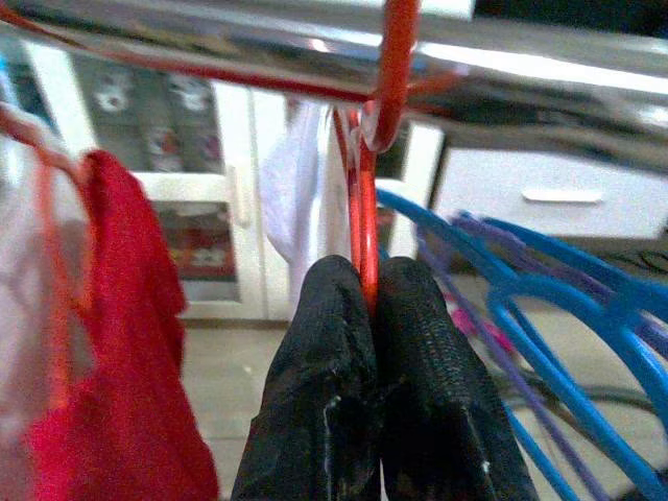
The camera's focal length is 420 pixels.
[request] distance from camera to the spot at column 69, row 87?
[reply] 29.4 in
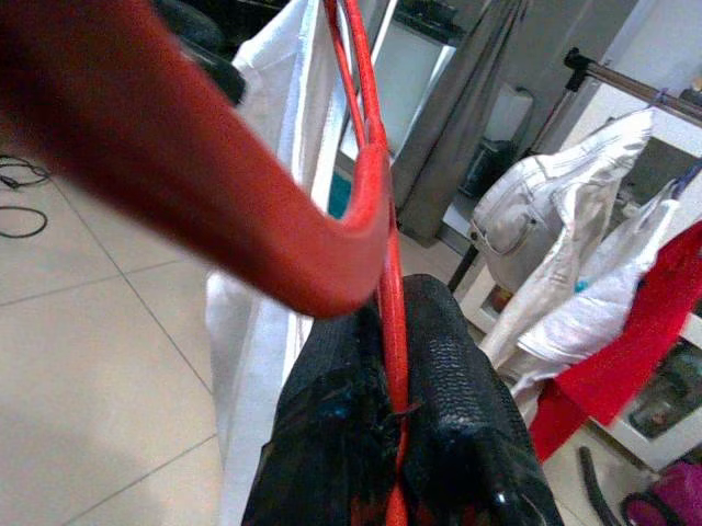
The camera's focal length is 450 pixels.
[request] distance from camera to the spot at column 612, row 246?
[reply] 26.5 in
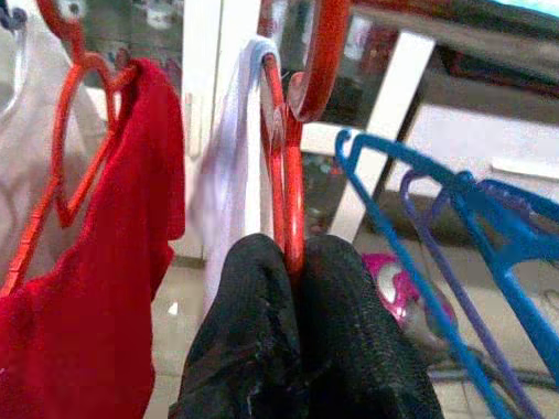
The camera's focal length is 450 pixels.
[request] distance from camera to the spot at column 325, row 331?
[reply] 2.7 in
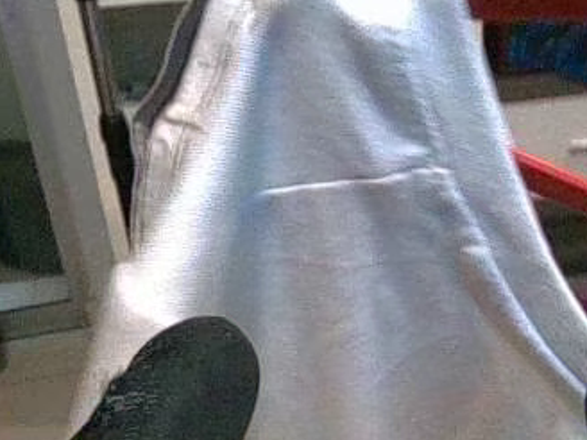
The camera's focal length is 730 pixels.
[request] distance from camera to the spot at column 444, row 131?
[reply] 6.9 in
